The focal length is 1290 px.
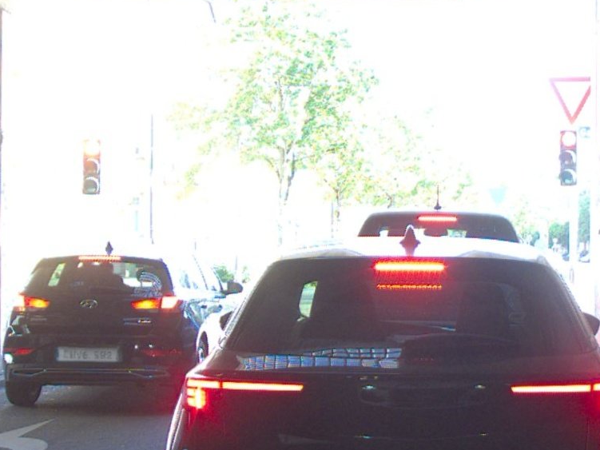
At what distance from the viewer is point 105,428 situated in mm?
10990

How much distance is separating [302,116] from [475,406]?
51.3 m

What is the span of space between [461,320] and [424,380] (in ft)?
0.98

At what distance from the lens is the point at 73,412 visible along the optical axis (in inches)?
474

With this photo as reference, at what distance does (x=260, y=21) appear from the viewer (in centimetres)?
5470

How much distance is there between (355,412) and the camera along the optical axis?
4337 millimetres

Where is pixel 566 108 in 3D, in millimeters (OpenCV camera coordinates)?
(4040, -1693, 19342)

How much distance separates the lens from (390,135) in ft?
217

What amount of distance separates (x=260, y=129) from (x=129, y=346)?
43446 mm

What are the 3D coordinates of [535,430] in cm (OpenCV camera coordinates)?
(79, 66, 427)

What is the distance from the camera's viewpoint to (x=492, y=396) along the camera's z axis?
4126mm

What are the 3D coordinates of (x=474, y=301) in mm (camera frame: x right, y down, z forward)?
(627, 262, 4604)

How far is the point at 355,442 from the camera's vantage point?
427 cm

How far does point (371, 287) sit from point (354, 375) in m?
0.50

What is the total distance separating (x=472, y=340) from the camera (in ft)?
14.3

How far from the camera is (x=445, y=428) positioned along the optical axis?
4238 millimetres
